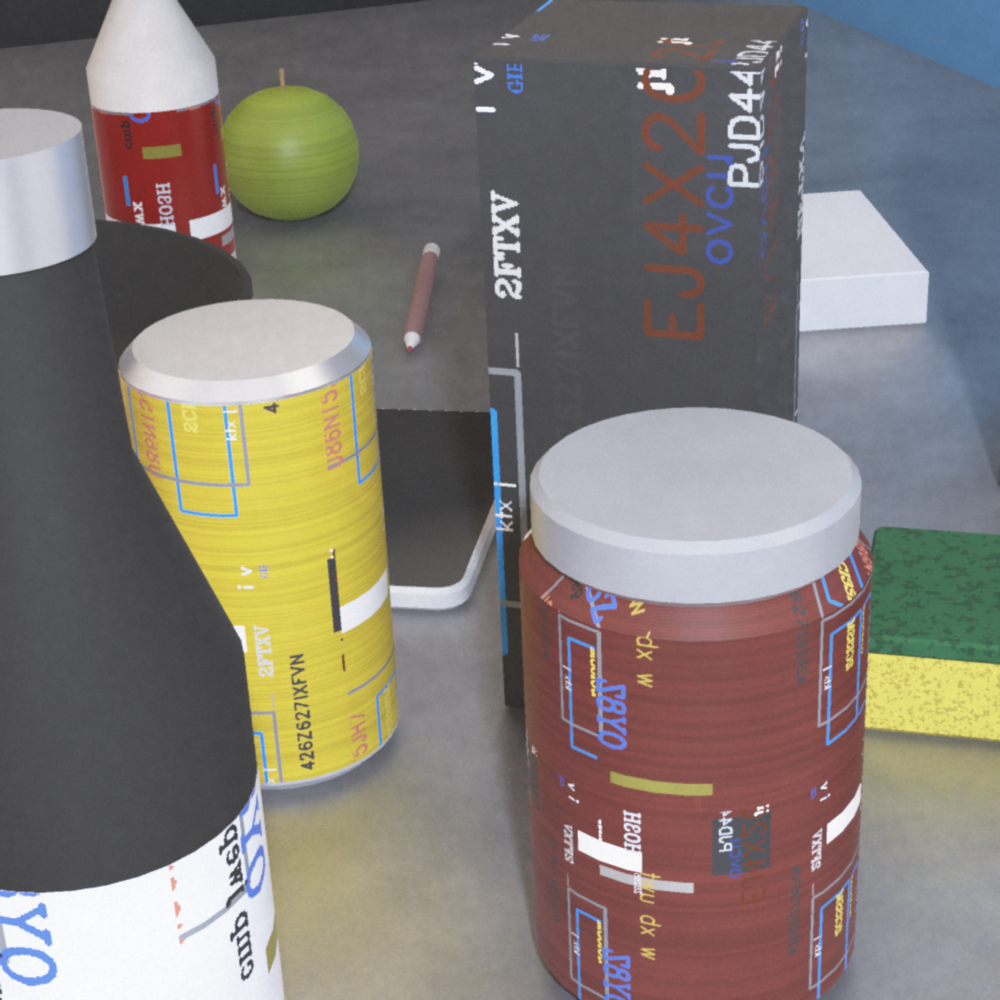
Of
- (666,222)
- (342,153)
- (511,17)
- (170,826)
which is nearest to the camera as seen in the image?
(170,826)

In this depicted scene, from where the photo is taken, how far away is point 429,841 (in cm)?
51.8

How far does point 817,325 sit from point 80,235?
0.572 meters

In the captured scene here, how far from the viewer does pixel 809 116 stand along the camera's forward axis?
113.2 cm

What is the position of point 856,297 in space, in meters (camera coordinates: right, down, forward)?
(0.150, -0.085, 0.826)

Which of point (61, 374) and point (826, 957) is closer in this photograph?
point (61, 374)

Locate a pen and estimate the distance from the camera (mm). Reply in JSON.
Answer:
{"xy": [421, 296], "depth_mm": 869}

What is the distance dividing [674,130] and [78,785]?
0.811ft

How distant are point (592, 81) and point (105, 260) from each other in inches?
16.62

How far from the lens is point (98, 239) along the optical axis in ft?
2.827

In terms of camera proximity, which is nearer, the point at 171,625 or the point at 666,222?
the point at 171,625

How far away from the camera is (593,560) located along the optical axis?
0.400 m

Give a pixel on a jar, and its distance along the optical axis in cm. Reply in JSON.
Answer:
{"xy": [695, 706], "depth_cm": 40.2}

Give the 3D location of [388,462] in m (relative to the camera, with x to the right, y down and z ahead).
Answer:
(-0.040, -0.014, 0.712)

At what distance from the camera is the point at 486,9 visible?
1.423 meters

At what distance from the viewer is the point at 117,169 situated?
2.864 ft

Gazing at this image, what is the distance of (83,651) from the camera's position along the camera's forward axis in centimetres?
30.6

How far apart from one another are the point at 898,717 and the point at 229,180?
540mm

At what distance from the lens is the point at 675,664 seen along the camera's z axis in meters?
0.398
